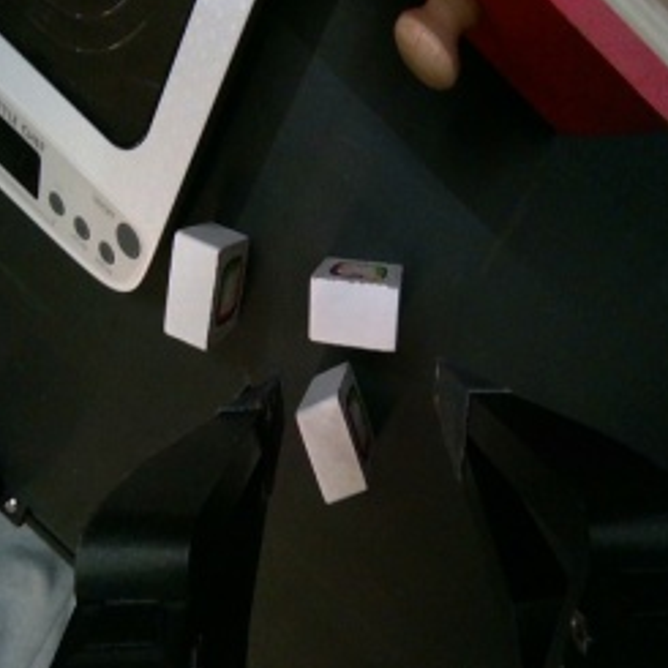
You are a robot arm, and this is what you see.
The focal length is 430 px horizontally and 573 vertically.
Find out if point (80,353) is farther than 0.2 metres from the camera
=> yes
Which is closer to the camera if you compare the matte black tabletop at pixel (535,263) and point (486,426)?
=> point (486,426)
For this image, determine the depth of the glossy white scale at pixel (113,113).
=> approximately 0.203 metres
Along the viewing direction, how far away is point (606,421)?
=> approximately 0.201 metres
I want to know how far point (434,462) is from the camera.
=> approximately 0.223 metres
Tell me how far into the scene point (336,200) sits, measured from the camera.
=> approximately 0.210 metres
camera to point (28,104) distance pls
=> approximately 0.213 metres
